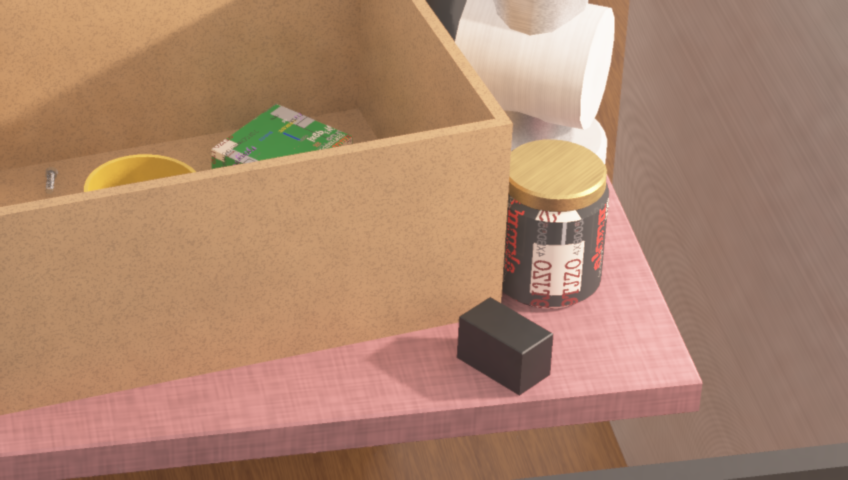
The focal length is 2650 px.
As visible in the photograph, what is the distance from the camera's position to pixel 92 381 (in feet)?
6.136

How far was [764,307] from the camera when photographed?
268.1 cm

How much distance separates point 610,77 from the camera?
13.120 ft

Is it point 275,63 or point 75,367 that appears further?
point 275,63

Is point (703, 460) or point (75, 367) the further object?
point (75, 367)

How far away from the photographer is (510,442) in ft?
10.841

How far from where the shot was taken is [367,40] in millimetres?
2129

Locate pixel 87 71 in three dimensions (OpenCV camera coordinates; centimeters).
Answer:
(-26.3, -13.2, 207.1)

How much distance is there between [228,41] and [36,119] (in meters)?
0.163

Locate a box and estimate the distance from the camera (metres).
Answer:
(504, 345), 1.883 metres

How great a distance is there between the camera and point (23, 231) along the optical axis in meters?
1.775

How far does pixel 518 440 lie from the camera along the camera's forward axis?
330.8 centimetres

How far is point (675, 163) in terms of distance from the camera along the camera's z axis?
2.948m

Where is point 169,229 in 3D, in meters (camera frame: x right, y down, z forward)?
(-0.175, -0.007, 1.818)

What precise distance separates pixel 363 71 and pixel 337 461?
1.184 metres

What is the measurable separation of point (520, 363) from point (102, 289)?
0.299 metres

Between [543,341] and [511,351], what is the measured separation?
0.025 meters

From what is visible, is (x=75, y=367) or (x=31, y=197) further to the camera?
(x=31, y=197)
